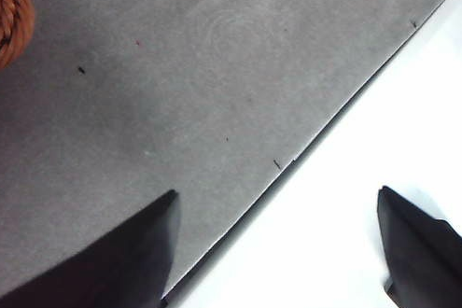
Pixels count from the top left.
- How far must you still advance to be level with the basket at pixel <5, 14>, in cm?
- I'd say 11.9 cm.
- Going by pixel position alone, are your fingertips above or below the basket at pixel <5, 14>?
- The fingertips appear below the basket at pixel <5, 14> in the camera image.
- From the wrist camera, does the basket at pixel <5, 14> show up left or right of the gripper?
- Left for the basket at pixel <5, 14>.
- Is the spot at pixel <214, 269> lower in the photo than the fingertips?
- Yes.
